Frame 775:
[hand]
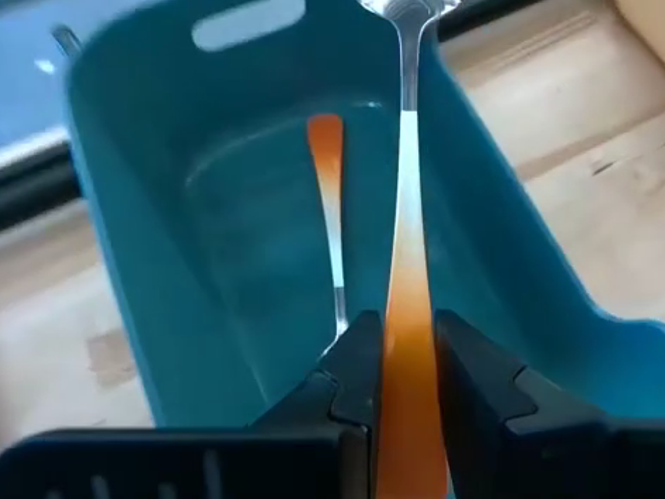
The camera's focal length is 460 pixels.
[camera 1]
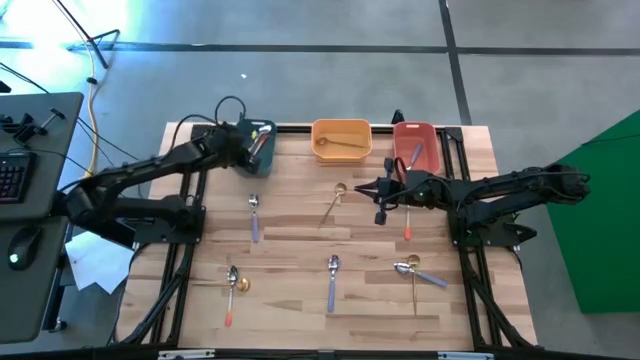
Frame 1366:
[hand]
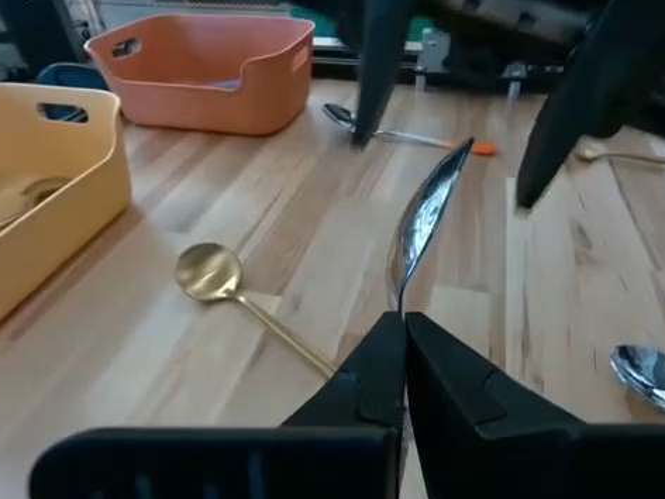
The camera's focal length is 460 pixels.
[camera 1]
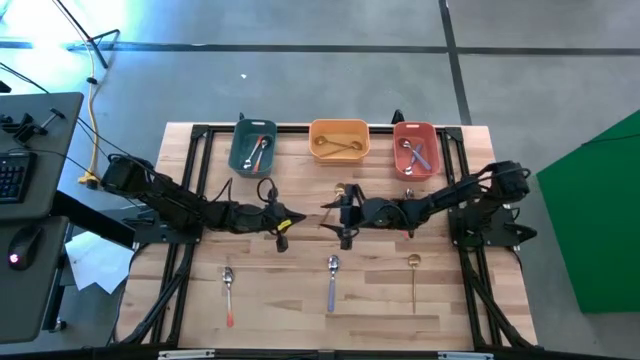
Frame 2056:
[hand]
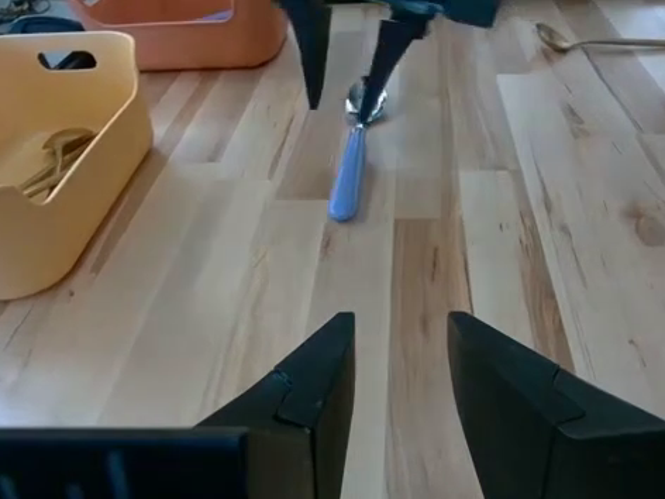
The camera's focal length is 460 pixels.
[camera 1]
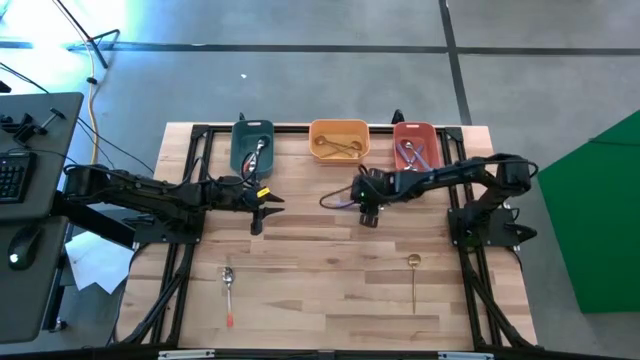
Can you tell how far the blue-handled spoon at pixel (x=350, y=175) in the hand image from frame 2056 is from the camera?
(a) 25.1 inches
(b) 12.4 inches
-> b
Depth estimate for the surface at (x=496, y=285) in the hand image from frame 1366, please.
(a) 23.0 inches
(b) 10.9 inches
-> b
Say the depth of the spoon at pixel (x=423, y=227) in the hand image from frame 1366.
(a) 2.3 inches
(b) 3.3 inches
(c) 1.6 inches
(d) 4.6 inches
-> d
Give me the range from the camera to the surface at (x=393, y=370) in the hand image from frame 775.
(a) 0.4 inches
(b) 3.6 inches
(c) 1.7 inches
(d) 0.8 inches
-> b
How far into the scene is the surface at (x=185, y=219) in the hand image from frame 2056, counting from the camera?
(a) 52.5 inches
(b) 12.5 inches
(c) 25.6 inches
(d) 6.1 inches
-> b
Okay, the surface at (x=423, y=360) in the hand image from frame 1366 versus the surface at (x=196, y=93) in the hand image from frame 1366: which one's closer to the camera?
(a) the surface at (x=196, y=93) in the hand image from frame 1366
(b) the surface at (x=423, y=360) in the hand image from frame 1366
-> b
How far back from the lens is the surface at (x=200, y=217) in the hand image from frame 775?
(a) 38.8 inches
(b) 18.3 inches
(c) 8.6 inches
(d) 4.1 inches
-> c
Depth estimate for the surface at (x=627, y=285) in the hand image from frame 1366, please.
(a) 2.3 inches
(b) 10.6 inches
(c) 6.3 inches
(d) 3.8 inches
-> b
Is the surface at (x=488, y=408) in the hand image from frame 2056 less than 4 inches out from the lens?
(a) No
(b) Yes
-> b
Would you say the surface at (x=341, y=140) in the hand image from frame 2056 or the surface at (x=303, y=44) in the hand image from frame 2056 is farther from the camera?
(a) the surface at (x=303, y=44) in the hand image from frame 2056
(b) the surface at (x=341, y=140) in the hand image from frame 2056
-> b
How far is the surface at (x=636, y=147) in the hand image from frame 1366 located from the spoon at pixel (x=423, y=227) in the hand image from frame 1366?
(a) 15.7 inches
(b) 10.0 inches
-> a
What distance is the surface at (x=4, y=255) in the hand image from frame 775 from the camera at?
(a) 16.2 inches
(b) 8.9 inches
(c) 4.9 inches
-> b
